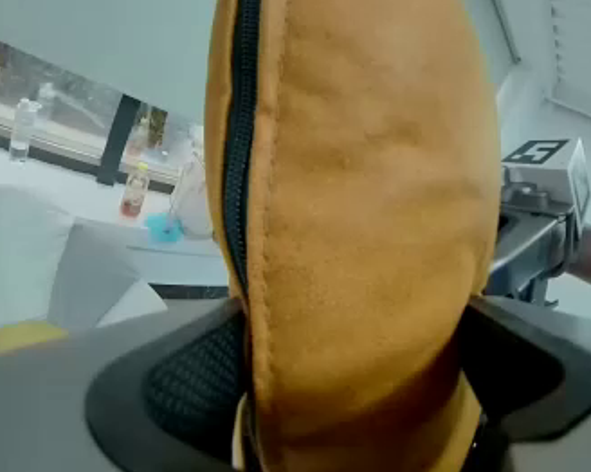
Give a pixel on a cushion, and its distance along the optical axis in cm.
(355, 247), 6.7 cm
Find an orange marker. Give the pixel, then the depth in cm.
Orange marker not found
